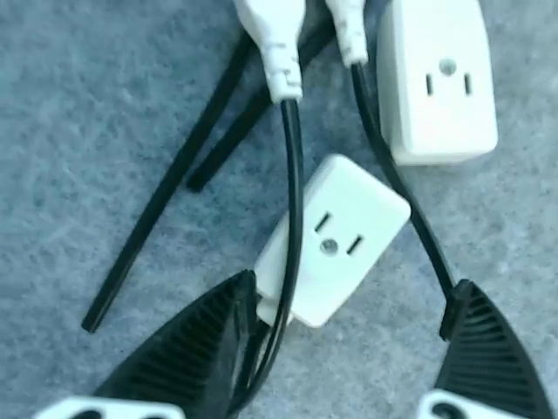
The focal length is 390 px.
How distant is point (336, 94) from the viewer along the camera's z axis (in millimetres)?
154

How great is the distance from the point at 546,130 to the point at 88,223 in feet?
0.605

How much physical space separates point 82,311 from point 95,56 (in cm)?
9.3

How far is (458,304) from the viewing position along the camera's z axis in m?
0.109

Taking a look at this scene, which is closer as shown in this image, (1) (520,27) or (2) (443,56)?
(2) (443,56)

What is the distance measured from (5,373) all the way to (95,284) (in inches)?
1.81

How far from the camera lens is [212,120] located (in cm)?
14.7

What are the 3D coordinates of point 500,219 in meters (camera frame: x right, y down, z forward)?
(0.086, 0.004, 0.162)

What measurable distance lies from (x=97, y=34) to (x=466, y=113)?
5.24 inches

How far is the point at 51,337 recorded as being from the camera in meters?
0.146

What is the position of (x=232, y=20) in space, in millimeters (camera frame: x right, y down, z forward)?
(-22, -71, 148)

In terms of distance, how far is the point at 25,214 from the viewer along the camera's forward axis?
143 mm

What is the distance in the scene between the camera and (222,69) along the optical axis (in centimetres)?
14.8

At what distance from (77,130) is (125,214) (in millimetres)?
35

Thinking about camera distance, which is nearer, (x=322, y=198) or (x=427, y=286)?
(x=322, y=198)

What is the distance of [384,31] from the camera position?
143mm

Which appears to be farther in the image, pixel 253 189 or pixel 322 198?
pixel 253 189

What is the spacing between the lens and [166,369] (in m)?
0.088

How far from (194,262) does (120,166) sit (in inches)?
1.76

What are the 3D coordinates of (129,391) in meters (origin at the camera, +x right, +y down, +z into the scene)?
(-0.034, 0.038, 0.083)

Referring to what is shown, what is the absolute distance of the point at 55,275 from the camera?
0.476ft
